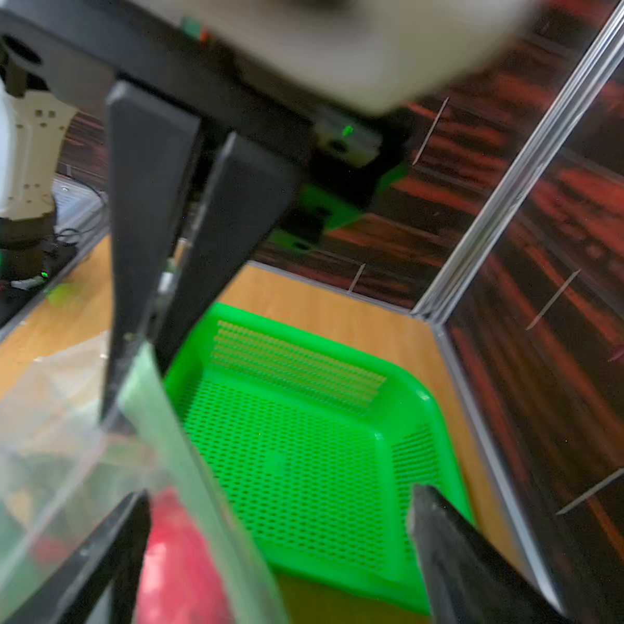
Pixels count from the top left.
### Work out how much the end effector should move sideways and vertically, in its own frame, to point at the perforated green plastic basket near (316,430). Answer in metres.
0.059 m right, 0.275 m down

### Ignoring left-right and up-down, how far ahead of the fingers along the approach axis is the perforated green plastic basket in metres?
Around 0.308 m

